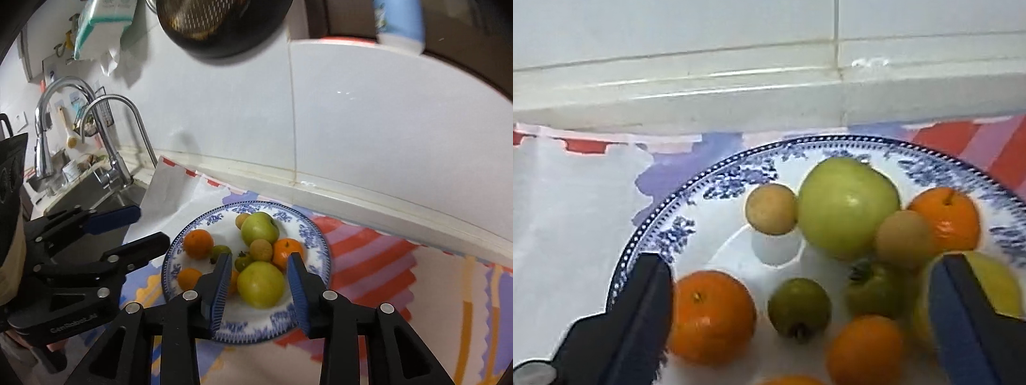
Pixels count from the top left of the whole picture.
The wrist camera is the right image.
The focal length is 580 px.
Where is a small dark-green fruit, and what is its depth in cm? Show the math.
Position in the image: (799, 306)
Edge pixels: (773, 327), (825, 292)
Size in the image = sqrt((825 - 773)**2 + (327 - 292)**2) = 63 px
True size ~ 2.8 cm
Distance = focal length * true size / size in the image = 580 * 2.8 / 63 = 25.8 cm
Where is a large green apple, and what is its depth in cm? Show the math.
Position in the image: (848, 205)
Edge pixels: (816, 249), (871, 165)
Size in the image = sqrt((871 - 816)**2 + (249 - 165)**2) = 100 px
True size ~ 4.7 cm
Distance = focal length * true size / size in the image = 580 * 4.7 / 100 = 27.3 cm
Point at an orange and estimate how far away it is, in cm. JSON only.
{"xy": [711, 316], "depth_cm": 22.2}
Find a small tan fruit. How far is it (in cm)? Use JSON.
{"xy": [771, 207], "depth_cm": 28.5}
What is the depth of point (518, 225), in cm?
29.5
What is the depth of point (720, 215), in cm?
29.9
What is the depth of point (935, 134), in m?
0.346
